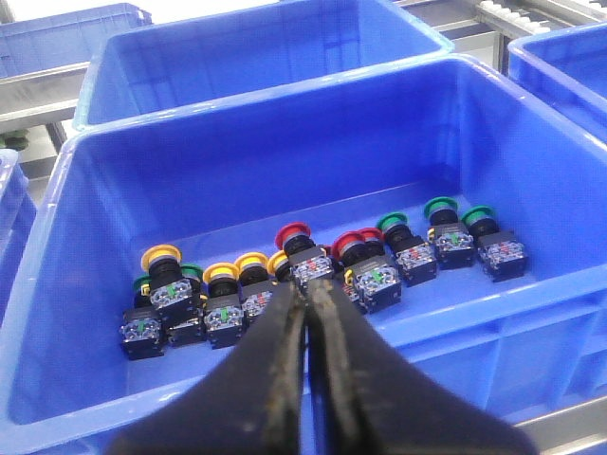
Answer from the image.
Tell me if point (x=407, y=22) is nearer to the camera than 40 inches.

Yep

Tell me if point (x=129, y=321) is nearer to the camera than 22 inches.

Yep

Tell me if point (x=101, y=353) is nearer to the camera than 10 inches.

Nope

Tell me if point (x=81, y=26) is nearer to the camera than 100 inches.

Yep

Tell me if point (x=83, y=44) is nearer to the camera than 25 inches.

Nope

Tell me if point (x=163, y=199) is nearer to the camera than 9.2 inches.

Nope

